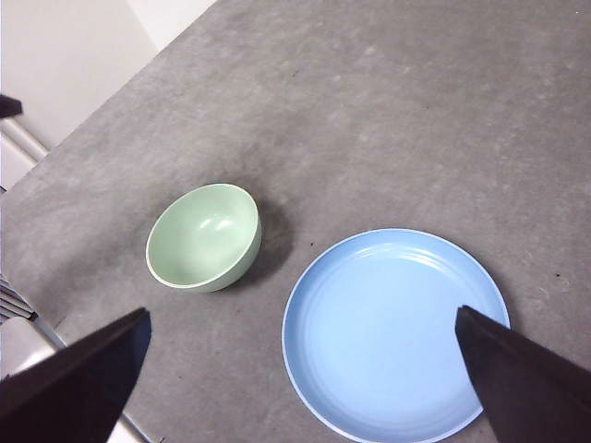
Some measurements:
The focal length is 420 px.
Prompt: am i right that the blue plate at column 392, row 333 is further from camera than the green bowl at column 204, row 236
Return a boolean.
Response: False

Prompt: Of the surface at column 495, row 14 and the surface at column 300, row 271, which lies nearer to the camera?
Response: The surface at column 300, row 271

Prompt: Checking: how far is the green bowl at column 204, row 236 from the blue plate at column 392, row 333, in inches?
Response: 10.2 in

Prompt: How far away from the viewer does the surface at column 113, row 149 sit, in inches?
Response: 27.8 in

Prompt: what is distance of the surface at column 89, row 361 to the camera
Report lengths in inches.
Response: 3.7 in

